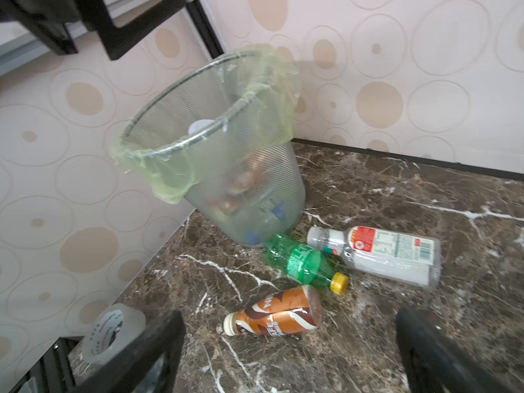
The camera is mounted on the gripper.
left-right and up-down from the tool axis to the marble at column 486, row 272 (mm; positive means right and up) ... [+290, -152]
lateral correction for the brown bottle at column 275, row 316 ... left
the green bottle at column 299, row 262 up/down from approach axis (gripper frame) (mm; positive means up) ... -168
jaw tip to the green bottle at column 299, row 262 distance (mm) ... 274
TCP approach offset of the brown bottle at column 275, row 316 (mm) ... 155
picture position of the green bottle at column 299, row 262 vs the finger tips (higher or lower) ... higher
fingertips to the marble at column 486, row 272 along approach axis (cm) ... 18.1
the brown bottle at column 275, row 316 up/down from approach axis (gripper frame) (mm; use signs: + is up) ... -208
